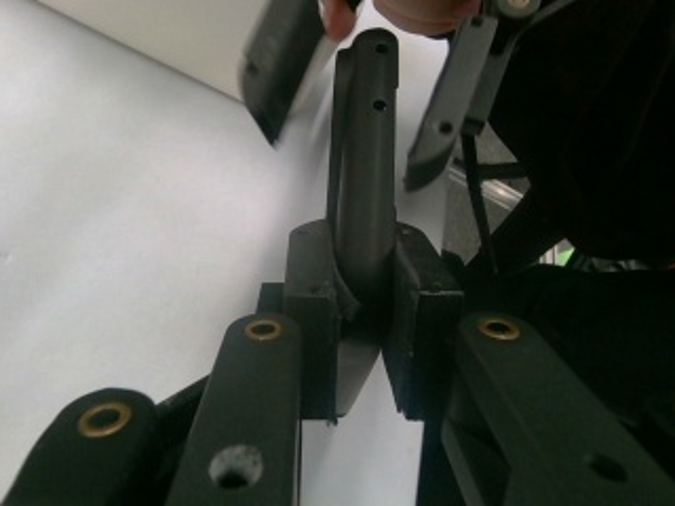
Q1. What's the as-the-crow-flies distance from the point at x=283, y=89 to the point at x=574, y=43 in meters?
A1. About 0.211 metres

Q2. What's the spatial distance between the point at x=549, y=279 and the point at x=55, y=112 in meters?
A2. About 0.377 metres

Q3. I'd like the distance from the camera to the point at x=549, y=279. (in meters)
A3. About 0.385 metres

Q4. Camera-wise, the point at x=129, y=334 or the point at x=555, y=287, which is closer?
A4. The point at x=129, y=334

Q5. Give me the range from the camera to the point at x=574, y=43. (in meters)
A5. About 0.266 metres

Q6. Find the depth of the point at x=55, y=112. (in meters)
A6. About 0.261 metres

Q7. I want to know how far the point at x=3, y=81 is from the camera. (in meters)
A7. About 0.254 metres

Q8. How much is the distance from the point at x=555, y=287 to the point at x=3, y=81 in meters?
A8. About 0.409 metres

